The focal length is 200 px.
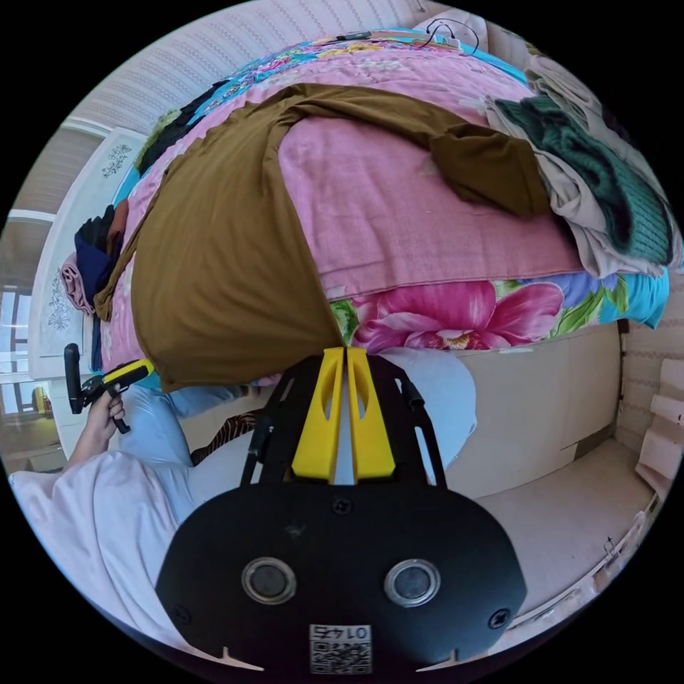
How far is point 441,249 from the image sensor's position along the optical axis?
13.0cm

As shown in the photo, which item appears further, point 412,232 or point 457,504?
point 412,232

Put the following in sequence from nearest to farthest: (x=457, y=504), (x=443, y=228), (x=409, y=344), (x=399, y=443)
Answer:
(x=457, y=504)
(x=399, y=443)
(x=443, y=228)
(x=409, y=344)

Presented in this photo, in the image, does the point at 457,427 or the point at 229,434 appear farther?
the point at 229,434

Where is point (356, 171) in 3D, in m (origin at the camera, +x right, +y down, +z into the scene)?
(0.015, -0.158, 0.136)

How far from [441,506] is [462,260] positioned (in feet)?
0.519

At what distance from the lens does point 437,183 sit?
0.393 ft

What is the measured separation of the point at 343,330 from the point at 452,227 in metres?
0.128

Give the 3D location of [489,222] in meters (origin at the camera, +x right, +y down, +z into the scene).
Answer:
(0.123, -0.103, 0.116)

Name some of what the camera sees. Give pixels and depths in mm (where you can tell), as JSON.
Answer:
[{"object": "quilt", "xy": [428, 220], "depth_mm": 127}, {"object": "cable", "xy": [449, 33]}, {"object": "shirt", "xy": [220, 271]}]

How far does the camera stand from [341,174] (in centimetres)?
14.1

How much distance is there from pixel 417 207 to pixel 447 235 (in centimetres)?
3.2

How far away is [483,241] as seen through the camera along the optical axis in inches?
4.80

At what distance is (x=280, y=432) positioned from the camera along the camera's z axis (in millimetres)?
70

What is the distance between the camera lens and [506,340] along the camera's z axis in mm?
159

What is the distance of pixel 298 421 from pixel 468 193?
195 millimetres

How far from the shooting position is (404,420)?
73 millimetres

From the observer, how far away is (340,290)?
162 millimetres
